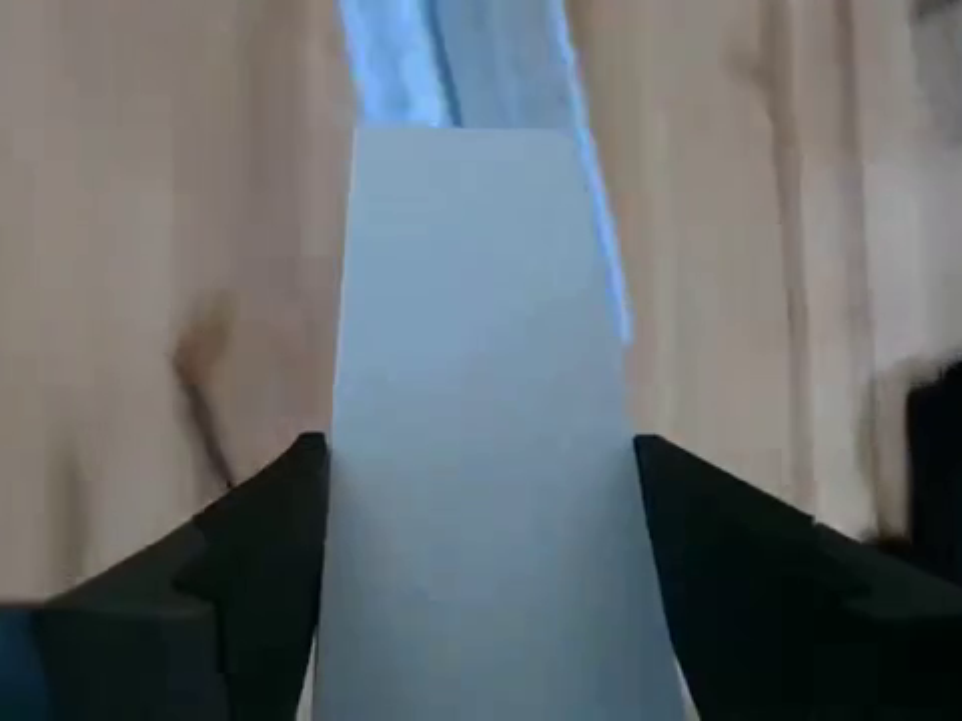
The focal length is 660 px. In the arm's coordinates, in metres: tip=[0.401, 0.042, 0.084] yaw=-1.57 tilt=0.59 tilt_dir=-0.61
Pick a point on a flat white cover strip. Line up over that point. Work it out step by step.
Flat white cover strip: pixel (479, 403)
Spot straight below the gripper: (485, 472)
Gap right in the picture ≈ -0.006 m
Gap up in the picture ≈ 0.011 m
Picture right, in the arm's axes = (cos(yaw), sin(yaw)) = (cos(-1.57), sin(-1.57)) = (0.001, -1.000)
Picture up, in the arm's axes = (-sin(yaw), cos(yaw)) = (1.000, 0.001)
Move = gap right × picture right + gap up × picture up = -0.006 × (0.001, -1.000) + 0.011 × (1.000, 0.001) = (0.011, 0.006) m
Target = tip + move = (0.401, 0.042) + (0.011, 0.006) = (0.412, 0.048) m
Distance to move = √(0.011² + 0.006²) = 0.013 m
Lined up before the move (within 0.02 m)? 0.013 < 0.02, so yes
